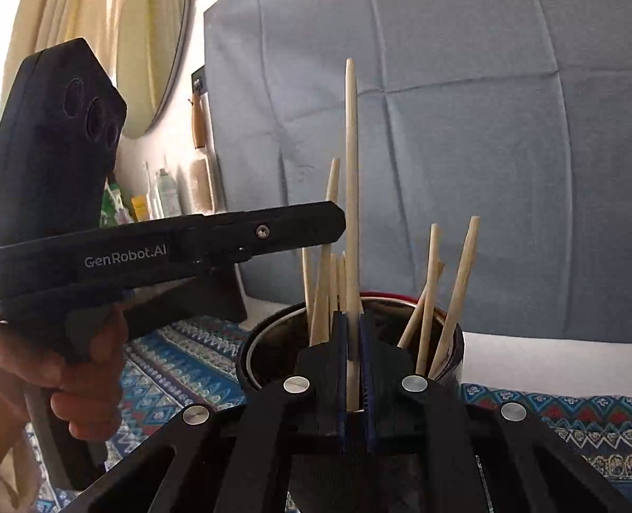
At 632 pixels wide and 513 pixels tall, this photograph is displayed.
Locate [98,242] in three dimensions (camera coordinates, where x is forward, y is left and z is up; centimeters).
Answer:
(7.8, 6.2, 0.3)

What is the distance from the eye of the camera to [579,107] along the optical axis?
0.704 ft

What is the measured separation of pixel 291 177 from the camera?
19.16 inches

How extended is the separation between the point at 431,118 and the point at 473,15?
13.6 centimetres

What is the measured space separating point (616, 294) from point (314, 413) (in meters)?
0.364

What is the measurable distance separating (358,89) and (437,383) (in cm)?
37.8

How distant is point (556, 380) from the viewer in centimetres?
26.3

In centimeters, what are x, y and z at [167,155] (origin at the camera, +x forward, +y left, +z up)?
(72.3, 37.5, 24.4)

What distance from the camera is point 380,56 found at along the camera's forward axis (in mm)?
334

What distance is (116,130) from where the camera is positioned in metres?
0.148

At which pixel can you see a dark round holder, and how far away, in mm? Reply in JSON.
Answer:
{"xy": [268, 349], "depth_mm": 167}

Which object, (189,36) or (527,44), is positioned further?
(189,36)

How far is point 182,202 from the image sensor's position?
2.374 feet

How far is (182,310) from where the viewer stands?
0.580 meters

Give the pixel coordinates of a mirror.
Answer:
(152, 44)

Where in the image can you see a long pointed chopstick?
(351,165)

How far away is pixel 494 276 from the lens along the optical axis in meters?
0.334

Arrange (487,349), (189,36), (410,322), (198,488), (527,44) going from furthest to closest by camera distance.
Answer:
(189,36) → (487,349) → (527,44) → (410,322) → (198,488)

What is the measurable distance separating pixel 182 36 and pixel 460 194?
665 millimetres
